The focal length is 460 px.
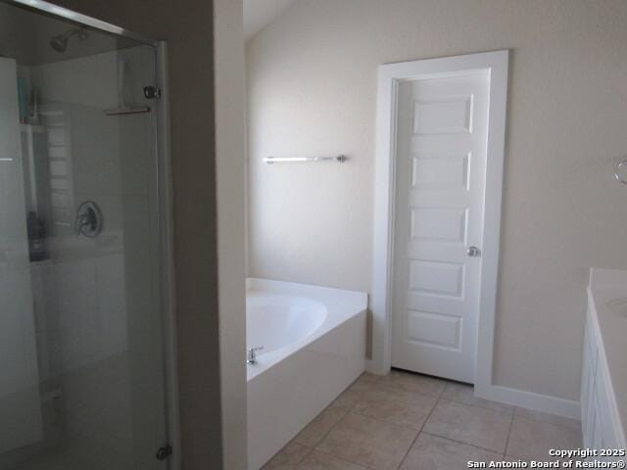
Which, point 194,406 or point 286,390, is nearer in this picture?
point 194,406

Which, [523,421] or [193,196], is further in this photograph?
[523,421]

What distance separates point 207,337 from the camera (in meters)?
1.62

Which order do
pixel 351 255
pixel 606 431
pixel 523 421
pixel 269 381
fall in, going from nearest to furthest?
1. pixel 606 431
2. pixel 269 381
3. pixel 523 421
4. pixel 351 255

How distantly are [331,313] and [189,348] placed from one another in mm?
1420

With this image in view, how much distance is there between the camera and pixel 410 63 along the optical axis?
9.30 ft

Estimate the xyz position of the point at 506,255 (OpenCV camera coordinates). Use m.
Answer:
(1.12, 0.12, 2.69)

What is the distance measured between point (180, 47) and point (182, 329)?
0.99 meters

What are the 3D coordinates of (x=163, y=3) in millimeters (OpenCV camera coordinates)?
(-515, -794, 1586)

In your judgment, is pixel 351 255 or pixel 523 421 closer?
pixel 523 421

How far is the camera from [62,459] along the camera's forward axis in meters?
1.83

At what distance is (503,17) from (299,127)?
1.42 metres

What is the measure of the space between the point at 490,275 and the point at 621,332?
1.17 meters

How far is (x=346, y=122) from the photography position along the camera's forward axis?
3.11m

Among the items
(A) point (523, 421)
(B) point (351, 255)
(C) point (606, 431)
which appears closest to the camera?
(C) point (606, 431)

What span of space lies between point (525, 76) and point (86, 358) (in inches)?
101

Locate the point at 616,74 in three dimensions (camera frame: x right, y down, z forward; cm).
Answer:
(153, -81, 234)

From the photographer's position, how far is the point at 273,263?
139 inches

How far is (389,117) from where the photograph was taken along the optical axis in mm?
2938

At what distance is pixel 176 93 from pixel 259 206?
77.1 inches

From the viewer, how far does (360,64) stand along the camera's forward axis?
9.89ft

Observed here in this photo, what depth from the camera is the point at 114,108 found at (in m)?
1.71

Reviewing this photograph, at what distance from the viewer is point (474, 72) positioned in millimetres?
2732
